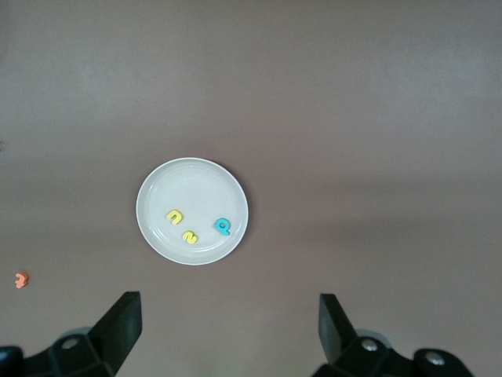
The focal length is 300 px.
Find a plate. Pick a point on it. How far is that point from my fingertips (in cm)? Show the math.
Where the fingertips would meet: at (233, 300), depth ≈ 16.4 cm
Plate: at (192, 212), depth ≈ 55.8 cm
Ahead = object depth - fingertip depth = 55.8 - 16.4 = 39.4 cm
Right of the fingertips ≈ -10.0 cm
Down from the fingertips ≈ -1.8 cm
Total distance = √(ahead² + right² + down²) = √(39.4² + (-10.0)² + (-1.8)²) = 40.7 cm
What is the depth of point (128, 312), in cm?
13.4
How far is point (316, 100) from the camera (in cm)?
51.9
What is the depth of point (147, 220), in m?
0.55
